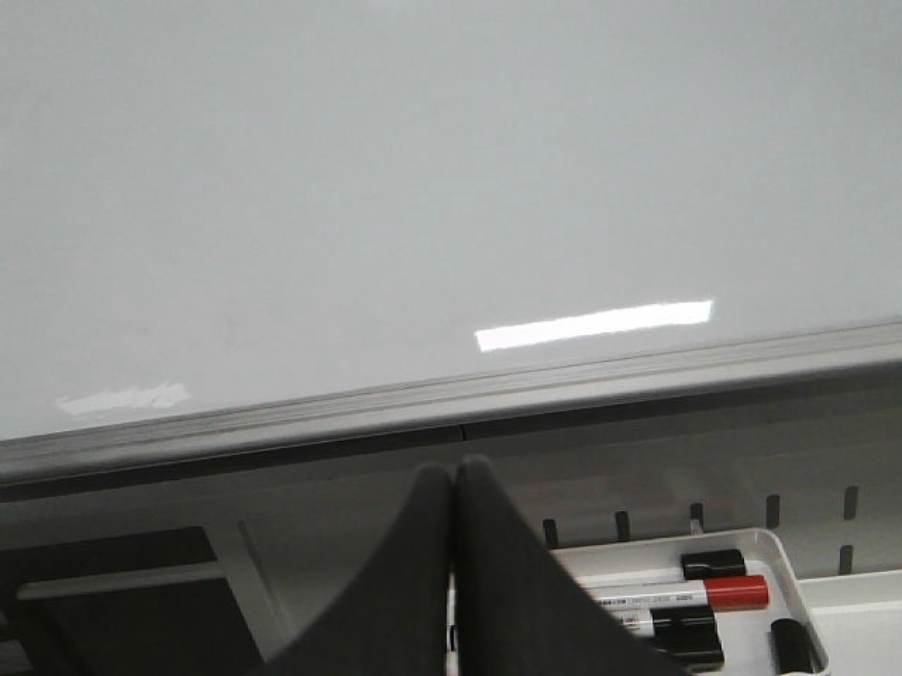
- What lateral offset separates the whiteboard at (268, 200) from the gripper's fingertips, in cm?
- 8.5 centimeters to the left.
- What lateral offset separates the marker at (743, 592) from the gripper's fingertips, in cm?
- 14.8 centimeters to the right.
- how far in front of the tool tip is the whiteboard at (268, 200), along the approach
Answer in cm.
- Approx. 22.6 centimeters.
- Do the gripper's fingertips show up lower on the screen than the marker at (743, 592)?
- No.
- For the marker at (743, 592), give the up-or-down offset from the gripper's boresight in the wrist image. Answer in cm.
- 18.2 centimeters down.
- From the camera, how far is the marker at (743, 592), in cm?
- Approx. 35.5 centimeters.
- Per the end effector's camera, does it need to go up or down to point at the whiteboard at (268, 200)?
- Up.
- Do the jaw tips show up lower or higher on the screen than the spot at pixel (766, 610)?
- Higher.
